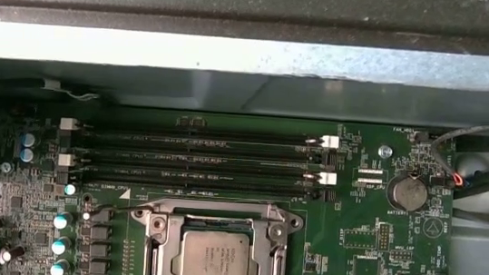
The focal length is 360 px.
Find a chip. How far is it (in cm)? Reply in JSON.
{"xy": [212, 263], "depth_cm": 20.8}
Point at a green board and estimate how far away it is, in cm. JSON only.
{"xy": [362, 240], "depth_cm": 21.6}
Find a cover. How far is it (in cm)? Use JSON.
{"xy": [276, 260], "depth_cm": 20.9}
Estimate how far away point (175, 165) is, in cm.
21.5
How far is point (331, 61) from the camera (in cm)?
6.8
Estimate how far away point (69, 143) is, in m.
0.20
